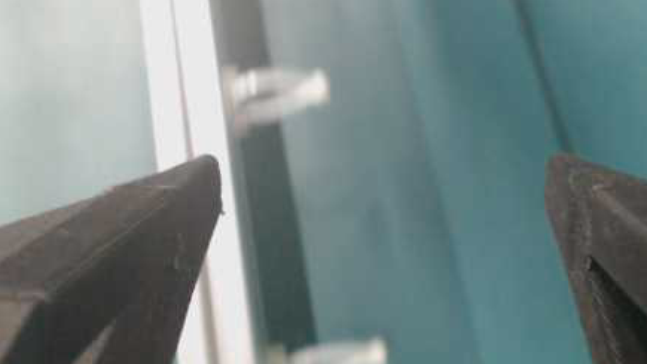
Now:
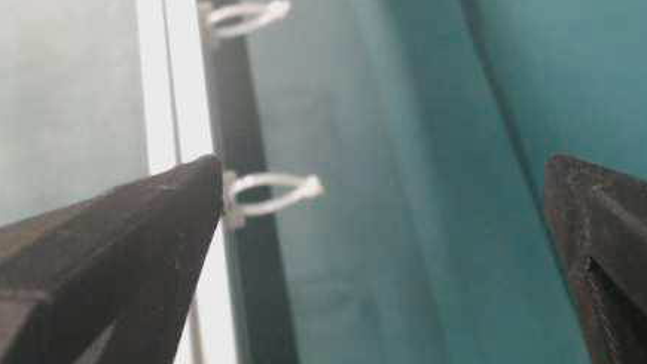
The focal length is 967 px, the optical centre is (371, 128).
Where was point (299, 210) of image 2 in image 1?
[304, 112]
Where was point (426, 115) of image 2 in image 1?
[437, 6]
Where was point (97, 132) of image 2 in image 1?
[92, 23]
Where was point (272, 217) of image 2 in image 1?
[277, 115]
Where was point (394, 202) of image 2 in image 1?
[403, 101]
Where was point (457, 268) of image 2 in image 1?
[467, 170]
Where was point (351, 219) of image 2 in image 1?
[358, 117]
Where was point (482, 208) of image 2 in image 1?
[494, 108]
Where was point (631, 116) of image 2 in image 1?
out of view
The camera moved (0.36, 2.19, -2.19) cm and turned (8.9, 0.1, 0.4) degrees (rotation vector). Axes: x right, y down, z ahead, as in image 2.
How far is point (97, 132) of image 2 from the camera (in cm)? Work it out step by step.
In image 1: (92, 23)
Lens distortion: small
Corrected for the turn = (92, 23) rotated by (-8.9, -0.1, -0.4) degrees = (91, 176)
Disparity in y = 176 - 132 = 44 px
Pixels from centre = 176 - 128 = 48 px
Depth = (focal length * move down - pixels from centre * move ahead) / disparity = (967 * 2.19 - 48 * (-2.19)) / 44 = (2117.73 - (-105.12)) / 44 = 2222.85 / 44 = 50.5 cm
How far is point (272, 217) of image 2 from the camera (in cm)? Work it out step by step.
In image 1: (277, 115)
Lens distortion: small
Corrected for the turn = (277, 115) rotated by (-8.9, -0.1, -0.4) degrees = (275, 267)
Disparity in y = 267 - 217 = 50 px
Pixels from centre = 267 - 128 = 139 px
Depth = (focal length * move down - pixels from centre * move ahead) / disparity = (967 * 2.19 - 139 * (-2.19)) / 50 = (2117.73 - (-304.41)) / 50 = 2422.14 / 50 = 48.4 cm
